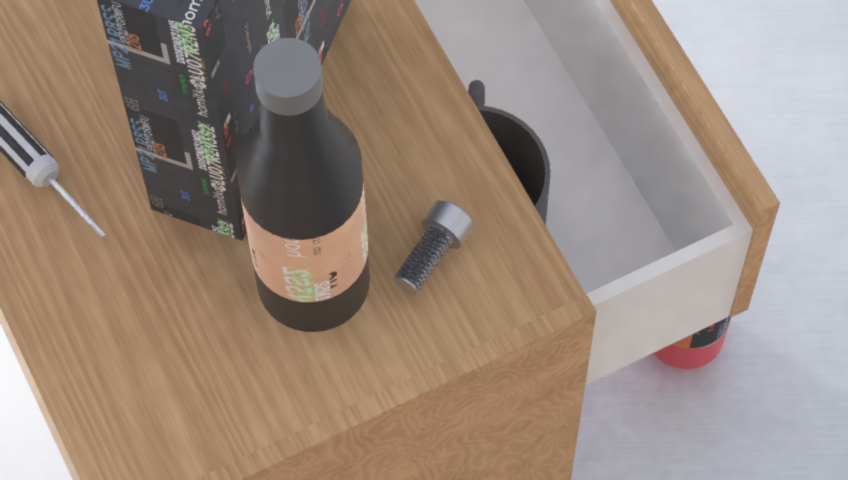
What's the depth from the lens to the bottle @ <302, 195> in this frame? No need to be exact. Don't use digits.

One hundred nine centimetres

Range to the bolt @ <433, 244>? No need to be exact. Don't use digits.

One hundred twenty-two centimetres

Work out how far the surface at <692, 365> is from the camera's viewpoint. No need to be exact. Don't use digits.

One hundred seventy-five centimetres

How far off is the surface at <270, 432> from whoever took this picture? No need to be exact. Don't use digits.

One hundred twenty centimetres

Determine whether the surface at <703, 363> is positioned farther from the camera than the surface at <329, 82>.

Yes

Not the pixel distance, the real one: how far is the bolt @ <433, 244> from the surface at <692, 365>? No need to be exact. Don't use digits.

Fifty-six centimetres

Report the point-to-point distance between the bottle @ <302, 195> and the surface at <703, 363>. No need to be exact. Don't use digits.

Seventy-two centimetres

